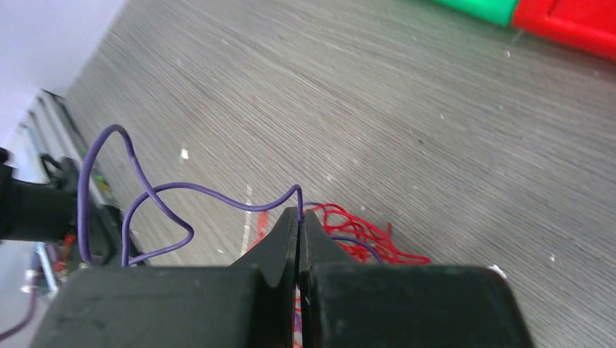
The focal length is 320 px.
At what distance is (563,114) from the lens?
0.557 ft

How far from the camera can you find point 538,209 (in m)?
0.17

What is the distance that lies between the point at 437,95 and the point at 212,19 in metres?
0.27

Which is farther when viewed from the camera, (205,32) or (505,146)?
(205,32)

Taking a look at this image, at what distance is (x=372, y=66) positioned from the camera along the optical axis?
0.24 m

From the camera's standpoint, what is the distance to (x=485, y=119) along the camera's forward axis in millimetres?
189

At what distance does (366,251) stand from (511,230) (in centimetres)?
8.2

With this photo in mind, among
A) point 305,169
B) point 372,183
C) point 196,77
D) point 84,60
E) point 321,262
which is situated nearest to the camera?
point 321,262

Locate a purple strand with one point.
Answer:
[181,185]

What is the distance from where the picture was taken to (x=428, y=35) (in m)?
0.22

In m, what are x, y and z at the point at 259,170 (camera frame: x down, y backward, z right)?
(-0.007, -0.265, -0.037)

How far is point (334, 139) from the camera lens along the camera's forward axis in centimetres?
23.7

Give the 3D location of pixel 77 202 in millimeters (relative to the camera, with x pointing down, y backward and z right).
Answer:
(29, -366, -267)

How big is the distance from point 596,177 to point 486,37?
10.5 cm

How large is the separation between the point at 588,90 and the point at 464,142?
65mm

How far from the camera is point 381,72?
0.23m

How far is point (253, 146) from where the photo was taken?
275mm

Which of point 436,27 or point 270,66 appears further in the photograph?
point 270,66
